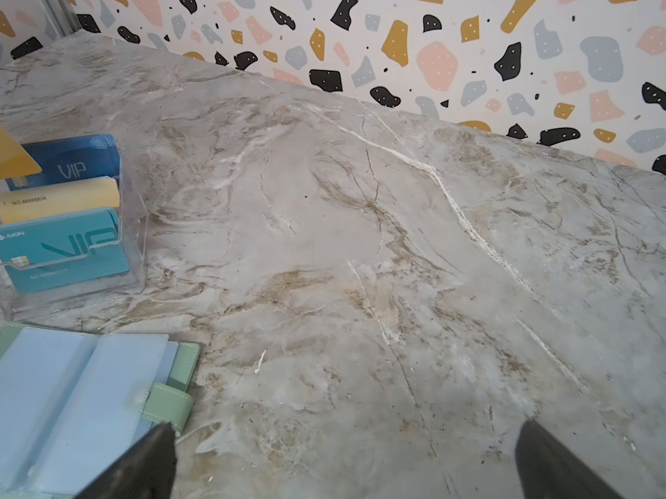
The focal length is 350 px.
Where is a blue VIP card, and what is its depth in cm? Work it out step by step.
Pixel: (71, 241)
Endpoints: (50, 217), (65, 285)
Apparent span = √((65 - 50)² + (285 - 217)²) = 70 px
Physical span ≈ 5.7 cm
Depth = focal length × physical span / apparent span = 350 × 5.7 / 70 = 28.5 cm
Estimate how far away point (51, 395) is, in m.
0.245
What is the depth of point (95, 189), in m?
0.306
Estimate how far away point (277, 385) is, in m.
0.265
